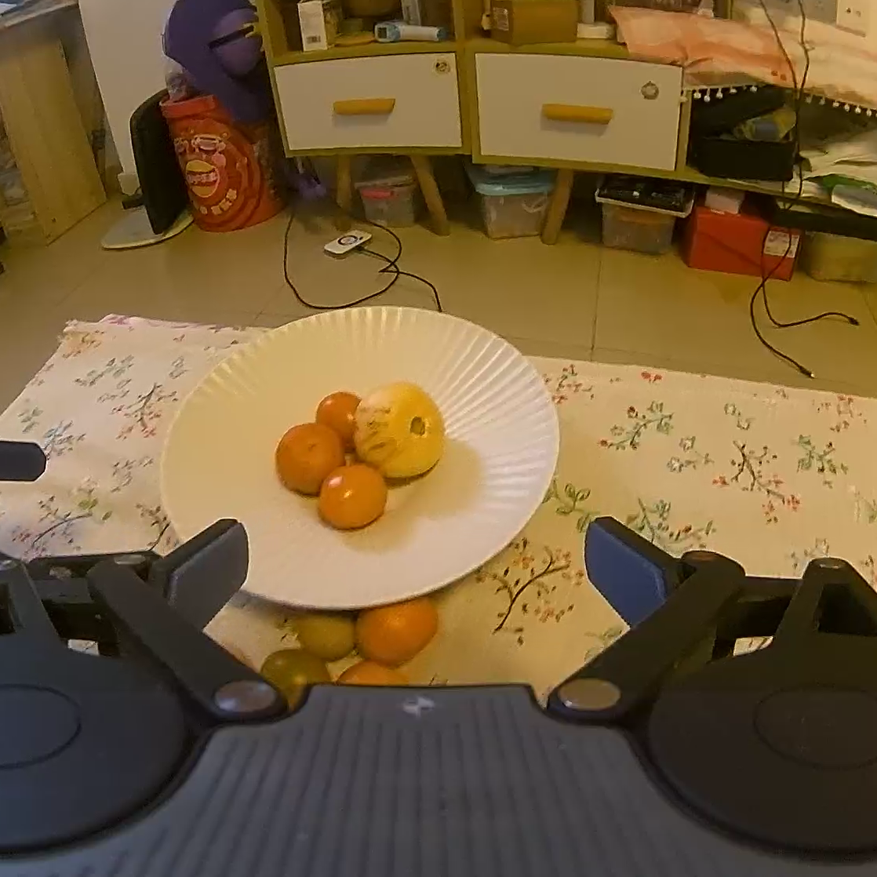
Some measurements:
(1) Which would need a smaller patch of clear table to be put down, the yellow fruit at (397, 418) or the white plate at (445, 521)? Format: JSON
Solution: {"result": "the yellow fruit"}
(2) Held at the same distance in front of a wrist camera, which would block more of the view, the yellow fruit at (397, 418) or the white plate at (445, 521)? Format: JSON
Solution: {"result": "the white plate"}
